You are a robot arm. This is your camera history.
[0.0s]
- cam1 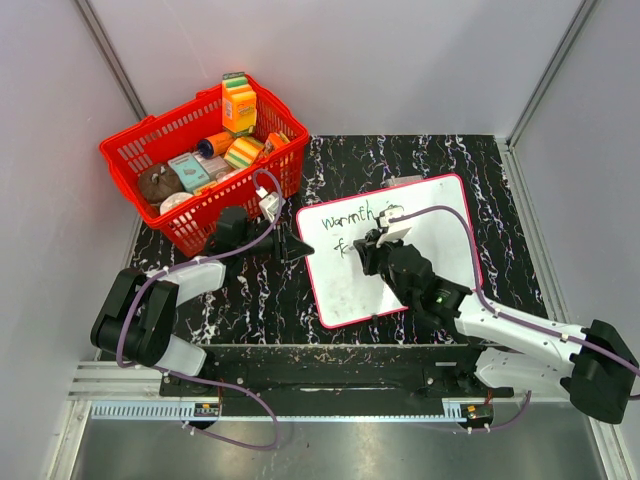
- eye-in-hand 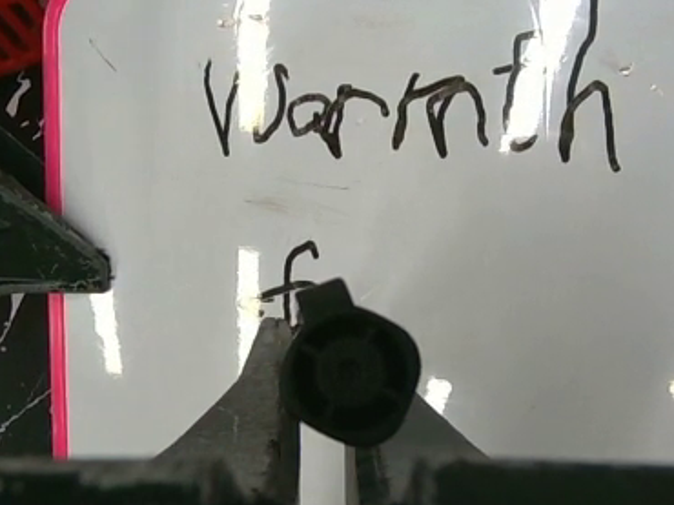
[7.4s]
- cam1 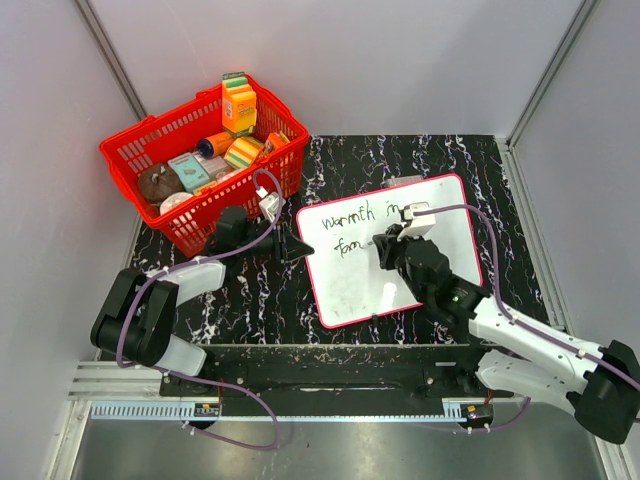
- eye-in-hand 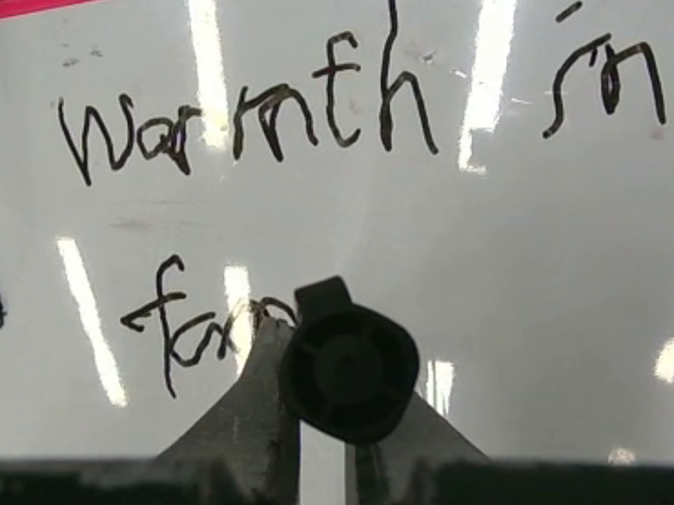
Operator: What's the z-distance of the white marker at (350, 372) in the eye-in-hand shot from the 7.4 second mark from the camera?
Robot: The depth is 8.1 centimetres.
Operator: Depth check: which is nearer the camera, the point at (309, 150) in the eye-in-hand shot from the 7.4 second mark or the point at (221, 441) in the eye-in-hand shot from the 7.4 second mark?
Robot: The point at (221, 441) in the eye-in-hand shot from the 7.4 second mark, I think.
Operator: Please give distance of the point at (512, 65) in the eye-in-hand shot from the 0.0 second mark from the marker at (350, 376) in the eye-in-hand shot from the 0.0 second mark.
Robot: roughly 15.1 centimetres
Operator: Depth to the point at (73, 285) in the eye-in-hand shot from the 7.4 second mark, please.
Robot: It's about 24.8 centimetres away.
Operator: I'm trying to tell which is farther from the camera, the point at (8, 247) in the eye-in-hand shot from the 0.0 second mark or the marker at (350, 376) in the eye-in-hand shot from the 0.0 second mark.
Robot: The point at (8, 247) in the eye-in-hand shot from the 0.0 second mark is farther.
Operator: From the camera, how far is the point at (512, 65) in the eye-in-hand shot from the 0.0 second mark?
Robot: Estimated at 20.2 centimetres.
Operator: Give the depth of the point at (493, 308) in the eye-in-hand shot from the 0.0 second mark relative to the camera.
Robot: 20.9 centimetres or so.
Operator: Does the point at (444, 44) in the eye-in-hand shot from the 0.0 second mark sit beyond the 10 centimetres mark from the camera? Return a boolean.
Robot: true
